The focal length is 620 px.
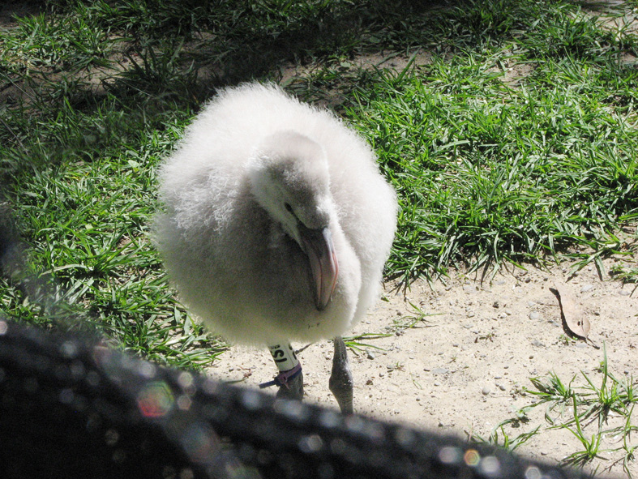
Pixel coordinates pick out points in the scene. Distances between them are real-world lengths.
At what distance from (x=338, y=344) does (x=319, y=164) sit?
1043 millimetres

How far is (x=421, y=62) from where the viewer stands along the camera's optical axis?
16.0ft

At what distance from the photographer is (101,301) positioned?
3371 millimetres

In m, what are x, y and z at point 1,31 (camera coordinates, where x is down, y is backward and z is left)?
(-1.77, -5.29, 2.70)

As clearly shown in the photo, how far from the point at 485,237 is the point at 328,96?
168 centimetres

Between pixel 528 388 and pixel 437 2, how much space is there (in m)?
3.62

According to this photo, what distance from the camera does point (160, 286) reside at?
140 inches

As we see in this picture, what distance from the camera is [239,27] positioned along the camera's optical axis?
16.4ft

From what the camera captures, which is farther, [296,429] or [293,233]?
[293,233]

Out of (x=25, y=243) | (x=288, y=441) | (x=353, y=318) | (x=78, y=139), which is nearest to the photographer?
(x=288, y=441)

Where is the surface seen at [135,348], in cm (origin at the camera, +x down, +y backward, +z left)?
(55, -316, 93)

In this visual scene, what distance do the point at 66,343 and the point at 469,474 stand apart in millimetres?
958

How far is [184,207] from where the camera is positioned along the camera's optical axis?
2477 mm

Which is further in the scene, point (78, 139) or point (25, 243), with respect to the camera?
point (78, 139)

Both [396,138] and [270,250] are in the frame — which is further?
[396,138]

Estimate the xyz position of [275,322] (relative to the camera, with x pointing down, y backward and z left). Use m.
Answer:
(0.32, -2.38, 0.17)

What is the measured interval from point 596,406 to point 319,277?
1.46 m

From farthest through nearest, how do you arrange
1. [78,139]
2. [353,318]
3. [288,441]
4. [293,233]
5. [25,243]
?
[78,139], [25,243], [353,318], [293,233], [288,441]

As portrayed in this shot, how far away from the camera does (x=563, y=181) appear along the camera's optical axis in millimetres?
3873

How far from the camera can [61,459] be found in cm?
133

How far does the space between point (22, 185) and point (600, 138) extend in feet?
12.3

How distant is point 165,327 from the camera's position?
3.35m

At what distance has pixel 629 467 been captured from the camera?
8.18 feet
